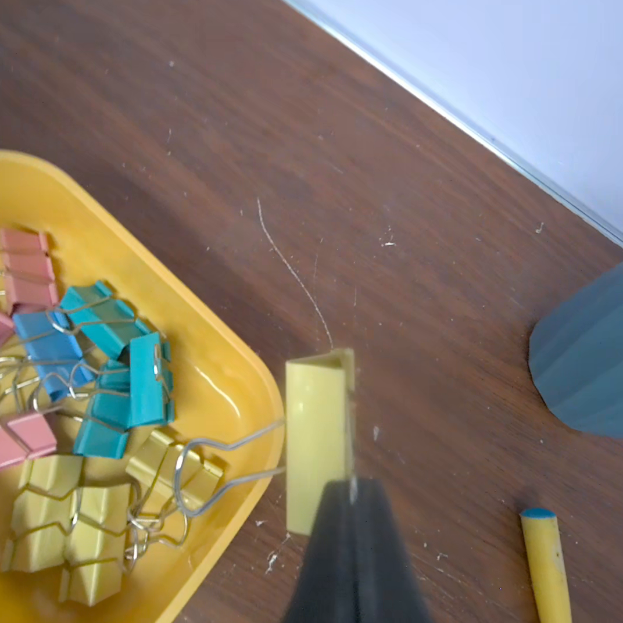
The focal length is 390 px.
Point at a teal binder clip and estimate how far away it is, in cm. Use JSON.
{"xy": [103, 316], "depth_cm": 26.5}
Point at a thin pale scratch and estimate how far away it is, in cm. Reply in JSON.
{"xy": [257, 197], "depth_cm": 37.0}
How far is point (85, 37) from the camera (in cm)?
38.0
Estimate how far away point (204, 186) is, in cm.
35.6
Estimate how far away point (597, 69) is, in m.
0.377
